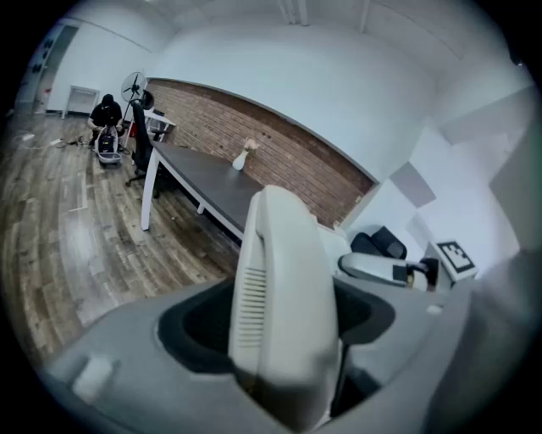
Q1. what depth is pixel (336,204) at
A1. Depth: 113.1 cm.

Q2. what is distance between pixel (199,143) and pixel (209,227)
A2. I get 111.0 cm.

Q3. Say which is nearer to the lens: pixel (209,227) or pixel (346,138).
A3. Looks like pixel (346,138).

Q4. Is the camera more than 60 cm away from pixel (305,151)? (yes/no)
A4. yes

